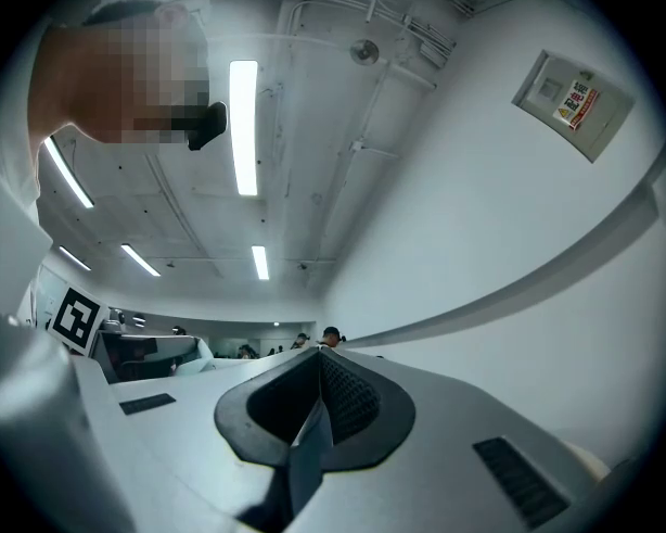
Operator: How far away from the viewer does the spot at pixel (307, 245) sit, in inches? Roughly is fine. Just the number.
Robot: 126
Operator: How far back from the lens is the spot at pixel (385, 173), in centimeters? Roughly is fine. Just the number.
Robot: 176
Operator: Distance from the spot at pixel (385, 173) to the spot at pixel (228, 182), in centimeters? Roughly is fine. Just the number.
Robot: 207
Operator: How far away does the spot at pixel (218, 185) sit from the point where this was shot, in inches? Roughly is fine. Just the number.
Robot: 73
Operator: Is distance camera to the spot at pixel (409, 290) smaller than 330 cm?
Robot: yes
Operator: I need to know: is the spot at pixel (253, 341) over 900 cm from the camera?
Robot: no
